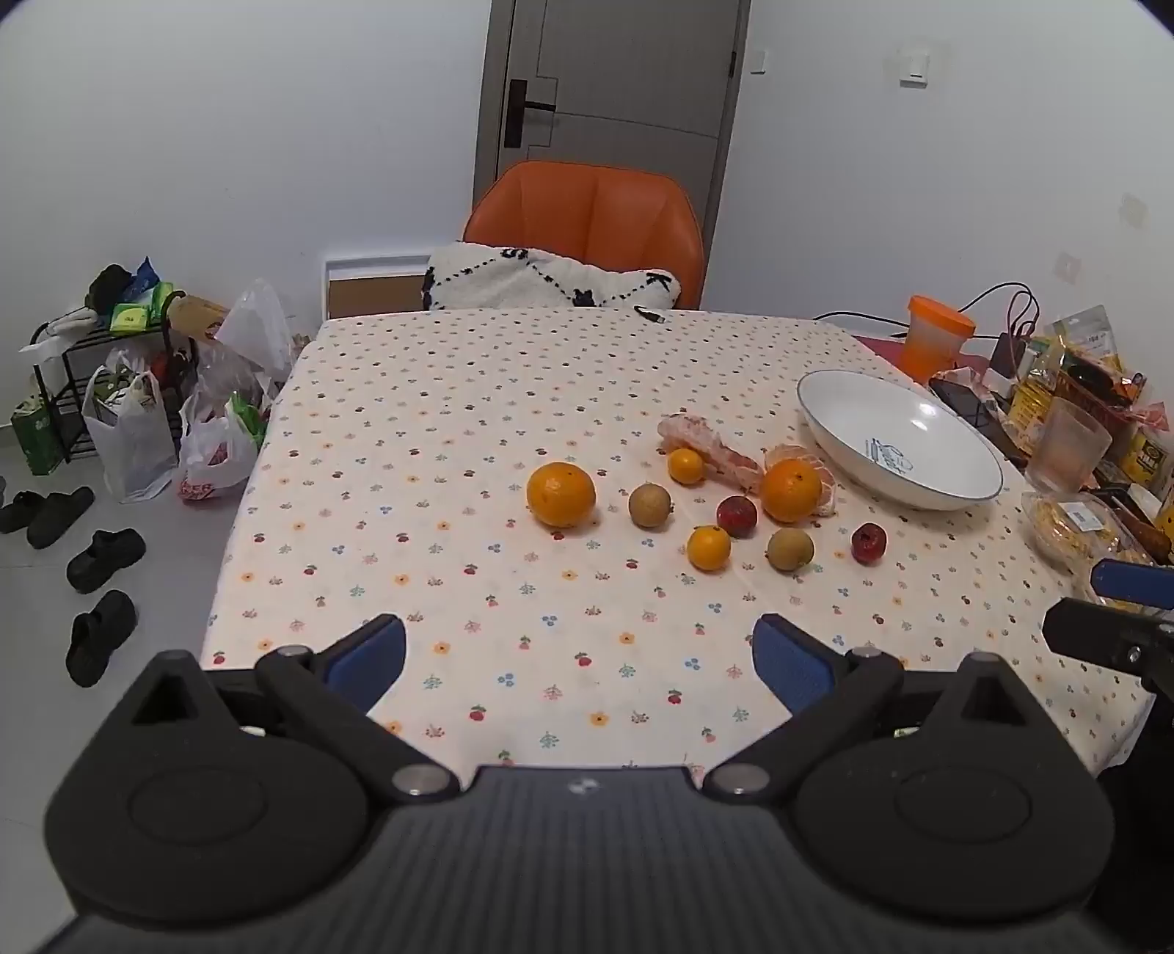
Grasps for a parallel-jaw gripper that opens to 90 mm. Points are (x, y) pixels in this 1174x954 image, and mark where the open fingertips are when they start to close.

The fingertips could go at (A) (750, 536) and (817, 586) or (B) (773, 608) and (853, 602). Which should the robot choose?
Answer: A

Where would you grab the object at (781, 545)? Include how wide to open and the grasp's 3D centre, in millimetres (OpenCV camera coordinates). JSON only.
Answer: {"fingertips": [[747, 561], [822, 556]], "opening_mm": 55, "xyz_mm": [122, 42, 311]}

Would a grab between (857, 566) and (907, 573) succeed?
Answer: No

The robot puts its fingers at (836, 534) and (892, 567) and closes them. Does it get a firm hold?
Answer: Yes

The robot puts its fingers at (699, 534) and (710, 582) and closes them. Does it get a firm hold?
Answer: Yes

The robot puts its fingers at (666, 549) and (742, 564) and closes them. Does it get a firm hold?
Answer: Yes

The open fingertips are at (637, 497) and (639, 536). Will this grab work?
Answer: Yes

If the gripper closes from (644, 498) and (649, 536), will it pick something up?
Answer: Yes

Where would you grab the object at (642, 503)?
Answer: [[605, 513], [687, 519]]

